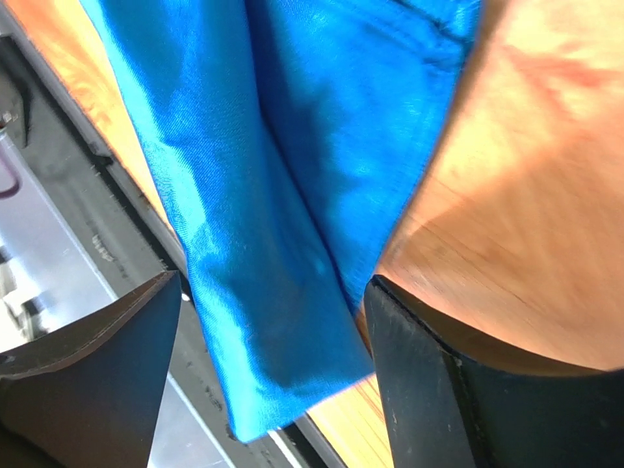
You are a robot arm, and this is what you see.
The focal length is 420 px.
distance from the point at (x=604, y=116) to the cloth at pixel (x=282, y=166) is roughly 99 millimetres
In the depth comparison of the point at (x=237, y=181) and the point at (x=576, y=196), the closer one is the point at (x=576, y=196).
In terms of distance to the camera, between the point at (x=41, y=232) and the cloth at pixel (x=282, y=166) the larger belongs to the point at (x=41, y=232).
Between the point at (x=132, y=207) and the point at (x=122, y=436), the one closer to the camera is the point at (x=122, y=436).
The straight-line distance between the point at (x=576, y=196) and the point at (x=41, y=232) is 528 millimetres.
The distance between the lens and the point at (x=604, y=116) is 101 millimetres.
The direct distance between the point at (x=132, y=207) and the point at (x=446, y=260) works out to 234 millimetres.
